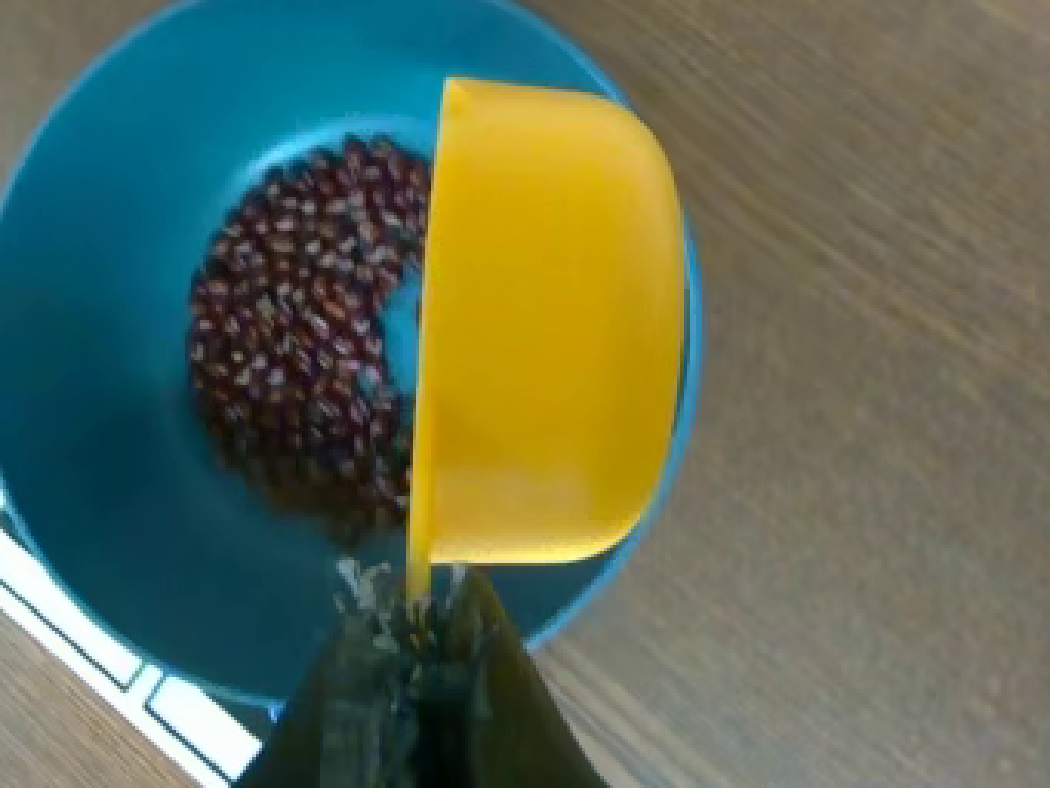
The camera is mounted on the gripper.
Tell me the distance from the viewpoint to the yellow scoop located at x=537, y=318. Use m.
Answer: The yellow scoop located at x=537, y=318 sits about 0.094 metres away.
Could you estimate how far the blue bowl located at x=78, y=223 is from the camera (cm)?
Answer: I'd estimate 25.9 centimetres.
